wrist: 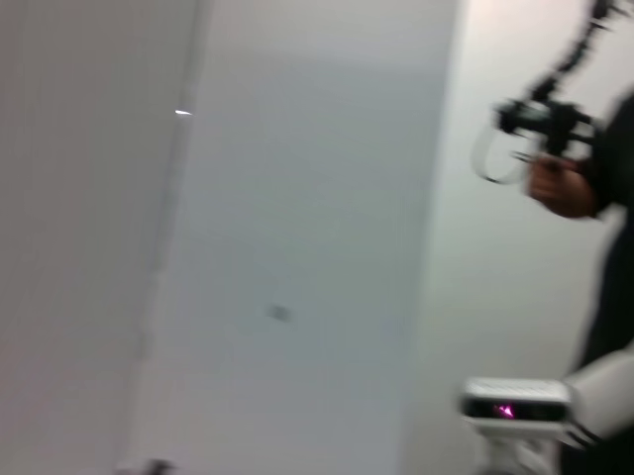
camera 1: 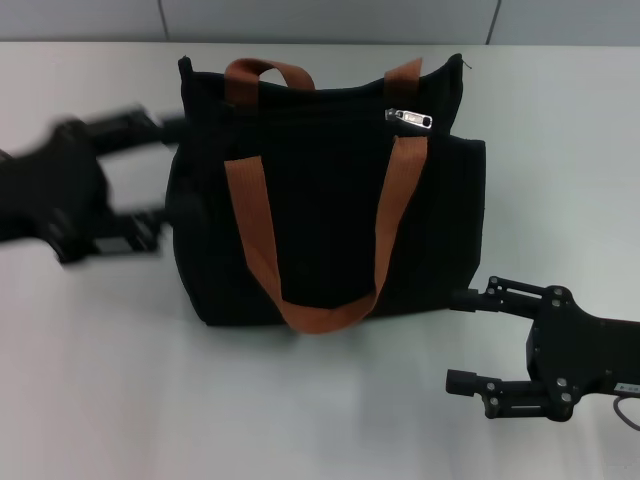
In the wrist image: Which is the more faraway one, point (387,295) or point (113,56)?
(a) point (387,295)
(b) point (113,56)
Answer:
(a) point (387,295)
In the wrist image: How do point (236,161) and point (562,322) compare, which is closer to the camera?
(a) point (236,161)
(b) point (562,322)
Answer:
(a) point (236,161)
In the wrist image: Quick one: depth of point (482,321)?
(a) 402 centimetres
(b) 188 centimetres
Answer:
(b) 188 centimetres
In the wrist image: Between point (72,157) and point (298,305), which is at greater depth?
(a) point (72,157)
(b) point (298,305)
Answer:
(b) point (298,305)
